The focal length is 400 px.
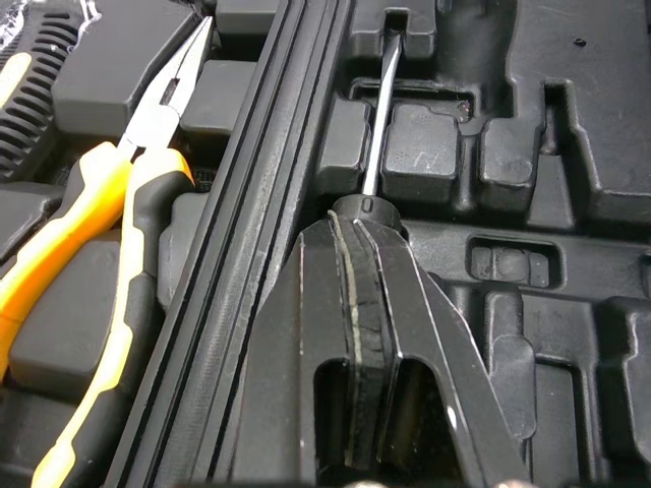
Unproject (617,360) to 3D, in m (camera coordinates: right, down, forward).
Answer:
(0.066, 0.027, 0.090)

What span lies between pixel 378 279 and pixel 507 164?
0.07 meters

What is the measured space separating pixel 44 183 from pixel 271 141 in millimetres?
92

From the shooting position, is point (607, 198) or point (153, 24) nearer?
point (607, 198)

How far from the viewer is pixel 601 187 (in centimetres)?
10.3

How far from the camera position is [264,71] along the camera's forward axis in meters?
0.13

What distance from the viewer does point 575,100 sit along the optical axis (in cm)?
11.7

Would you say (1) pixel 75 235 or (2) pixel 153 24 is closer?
(1) pixel 75 235

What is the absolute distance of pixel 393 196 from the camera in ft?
0.38

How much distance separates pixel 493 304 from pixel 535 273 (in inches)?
0.94

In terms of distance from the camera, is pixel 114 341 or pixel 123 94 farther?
pixel 123 94

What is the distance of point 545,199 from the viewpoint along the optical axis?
114 mm

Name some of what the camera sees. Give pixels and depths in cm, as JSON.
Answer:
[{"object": "screwdriver", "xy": [379, 121], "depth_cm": 12.3}]

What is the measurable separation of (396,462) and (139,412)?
0.183ft

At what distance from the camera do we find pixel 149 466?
81 mm

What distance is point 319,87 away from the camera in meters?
0.12

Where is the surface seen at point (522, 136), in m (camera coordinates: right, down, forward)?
(0.056, -0.031, 0.114)

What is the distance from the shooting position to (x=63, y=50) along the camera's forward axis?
0.16 metres
